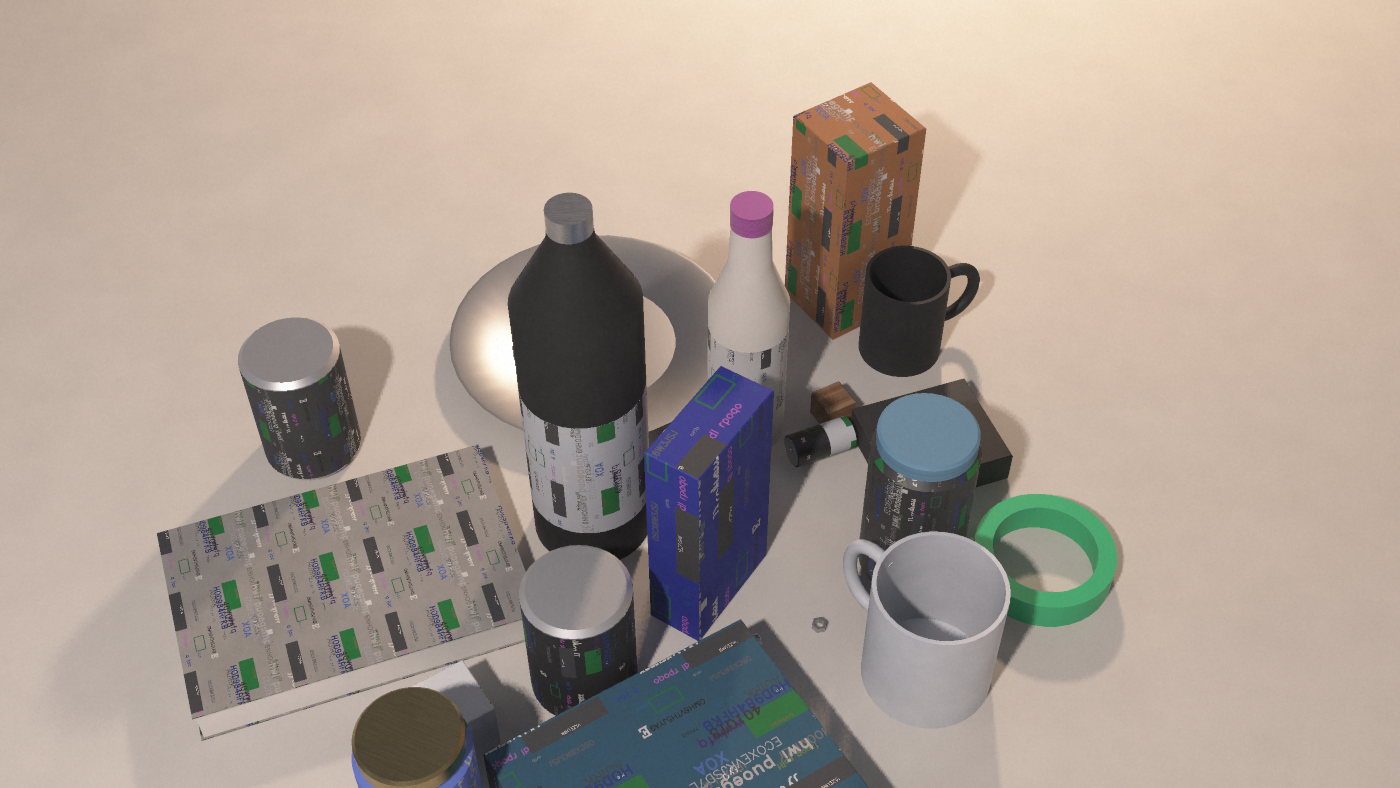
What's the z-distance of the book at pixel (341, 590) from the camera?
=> 1.170 metres or so.
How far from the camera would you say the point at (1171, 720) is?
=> Roughly 1.132 metres.
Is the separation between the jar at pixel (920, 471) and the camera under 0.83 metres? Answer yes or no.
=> no
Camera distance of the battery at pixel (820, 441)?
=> Somewhere near 1.268 metres.
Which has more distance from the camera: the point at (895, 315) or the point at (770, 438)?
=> That's the point at (895, 315).
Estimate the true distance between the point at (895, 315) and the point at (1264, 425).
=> Straight line: 0.306 metres.
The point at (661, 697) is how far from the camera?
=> 1.079 metres or so.
